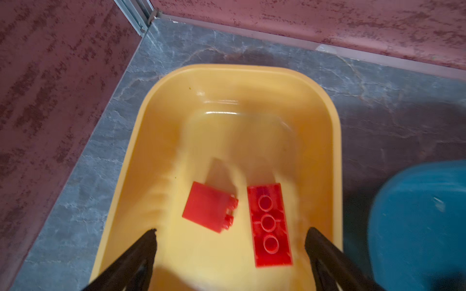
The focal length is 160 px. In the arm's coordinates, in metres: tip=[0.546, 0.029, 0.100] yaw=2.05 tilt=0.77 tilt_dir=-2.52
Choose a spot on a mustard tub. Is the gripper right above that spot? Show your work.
Mustard tub: at (242, 68)
Where the gripper would land: (240, 220)
Offset right in the picture ≈ 0.010 m
Offset up in the picture ≈ 0.122 m
Picture right, in the arm's axes = (cos(yaw), sin(yaw)) = (cos(2.05), sin(2.05)) = (-0.461, 0.887)
Picture up, in the arm's axes = (-sin(yaw), cos(yaw)) = (-0.887, -0.461)
Move = offset right · picture right + offset up · picture up = 0.010 · (-0.461, 0.887) + 0.122 · (-0.887, -0.461) = (-0.113, -0.047) m
New position = tip + move = (0.546, 0.029) + (-0.113, -0.047) = (0.433, -0.018) m
Distance to move = √((-0.113)² + (-0.047)²) = 0.122 m
Lined up (within 0.02 m)? 0.122 ≥ 0.02, so no
